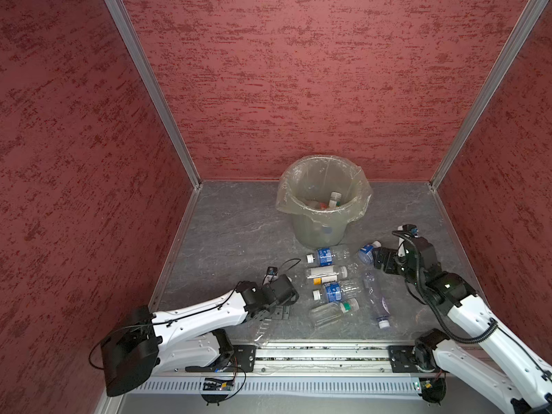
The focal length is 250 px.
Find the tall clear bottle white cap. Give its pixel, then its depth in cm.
(379, 296), 88.5 cm
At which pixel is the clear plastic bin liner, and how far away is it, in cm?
(327, 191), 101.0 cm
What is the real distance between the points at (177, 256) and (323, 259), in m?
0.58
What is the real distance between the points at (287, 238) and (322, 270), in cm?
20.2
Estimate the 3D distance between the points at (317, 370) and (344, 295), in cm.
23.3
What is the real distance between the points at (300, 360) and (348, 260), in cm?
36.7
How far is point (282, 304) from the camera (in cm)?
66.1
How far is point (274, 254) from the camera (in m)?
0.99
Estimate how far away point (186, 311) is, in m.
0.48
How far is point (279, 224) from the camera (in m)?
1.08
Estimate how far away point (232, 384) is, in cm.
73.1
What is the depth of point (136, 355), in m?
0.41
